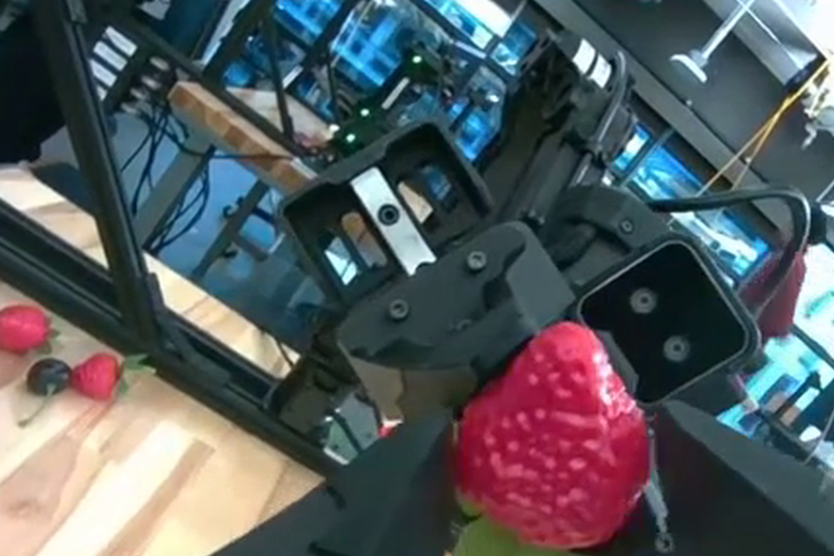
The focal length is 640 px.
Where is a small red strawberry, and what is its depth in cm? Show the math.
Pixel: (20, 332)
Edges: (21, 305), (21, 354)
Span in the image = 354 − 305 = 49 px
Physical span ≈ 3.3 cm
Distance = focal length × physical span ÷ span in the image = 640 × 3.3 ÷ 49 = 43.1 cm
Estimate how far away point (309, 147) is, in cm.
164.2
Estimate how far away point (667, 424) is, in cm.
10.1
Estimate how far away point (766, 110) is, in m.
4.248
